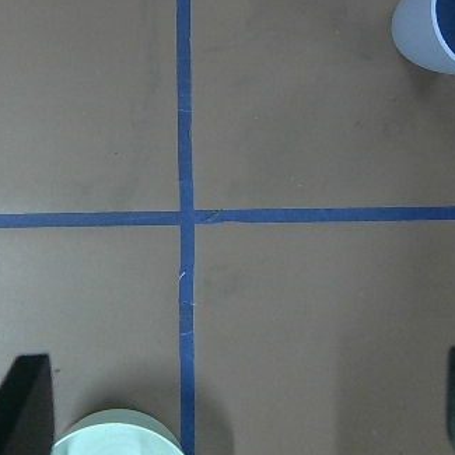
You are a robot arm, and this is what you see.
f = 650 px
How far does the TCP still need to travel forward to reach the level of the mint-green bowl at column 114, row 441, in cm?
28.2cm from the fingertips.
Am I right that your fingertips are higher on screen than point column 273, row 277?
No.
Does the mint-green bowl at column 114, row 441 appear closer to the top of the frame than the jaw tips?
No.
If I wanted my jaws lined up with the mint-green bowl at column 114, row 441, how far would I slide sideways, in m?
Just about 0.074m to the left.
